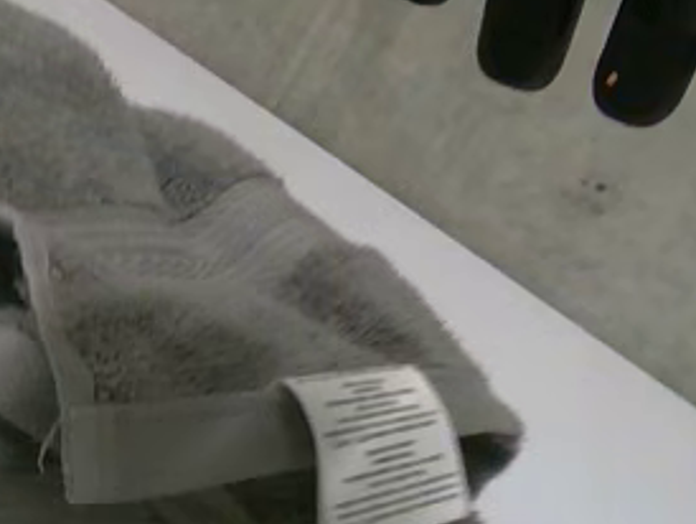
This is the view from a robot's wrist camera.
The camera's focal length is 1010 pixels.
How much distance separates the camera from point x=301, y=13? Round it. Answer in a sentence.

In this image, the depth of point x=301, y=13 is roughly 67 cm.

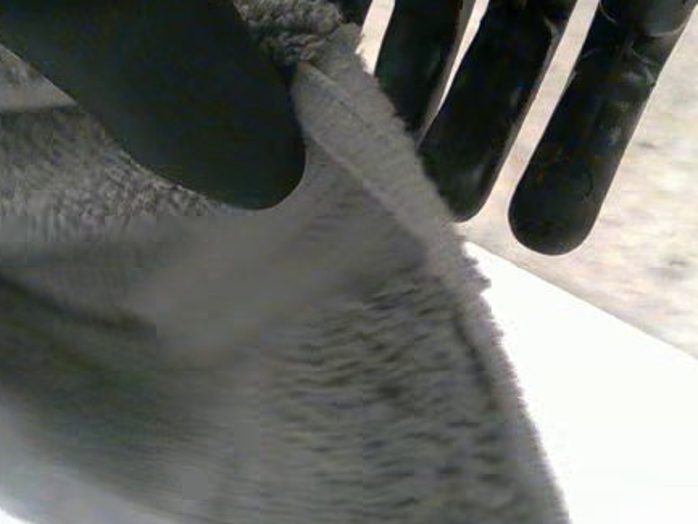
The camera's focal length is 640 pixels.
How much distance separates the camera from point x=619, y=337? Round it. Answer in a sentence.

In this image, the depth of point x=619, y=337 is roughly 60 cm.

